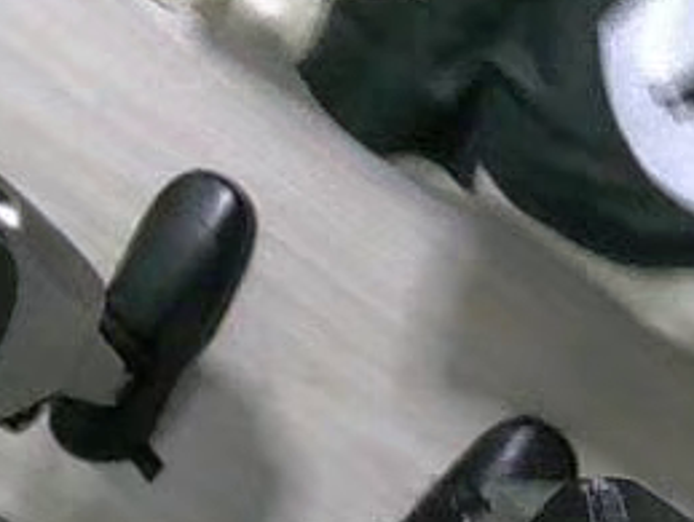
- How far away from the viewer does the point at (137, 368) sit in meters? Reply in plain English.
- Looking through the camera, the point at (137, 368) is about 0.654 m away.
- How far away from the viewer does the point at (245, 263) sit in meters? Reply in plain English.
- Looking through the camera, the point at (245, 263) is about 0.675 m away.
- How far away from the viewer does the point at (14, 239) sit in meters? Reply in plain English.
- Looking through the camera, the point at (14, 239) is about 0.379 m away.
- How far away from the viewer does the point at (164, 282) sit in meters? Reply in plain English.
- Looking through the camera, the point at (164, 282) is about 0.649 m away.
